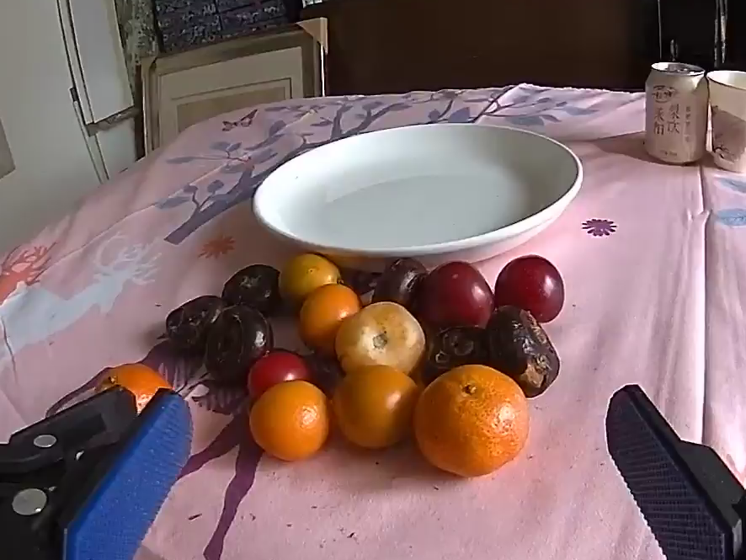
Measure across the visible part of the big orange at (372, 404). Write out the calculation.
Physical size ≈ 3.6 cm
Edges: (362, 446), (383, 365)
Size in the image = √((383 - 362)² + (446 - 365)²) = 84 px
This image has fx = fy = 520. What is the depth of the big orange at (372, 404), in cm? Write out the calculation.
Depth = focal length · physical size / size in the image = 520 · 3.6 / 84 = 22.3 cm
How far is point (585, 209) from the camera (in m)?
0.386
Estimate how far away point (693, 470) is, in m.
0.074
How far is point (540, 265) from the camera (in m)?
0.270
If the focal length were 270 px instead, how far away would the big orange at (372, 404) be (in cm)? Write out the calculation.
Depth = focal length · physical size / size in the image = 270 · 3.6 / 84 = 11.6 cm
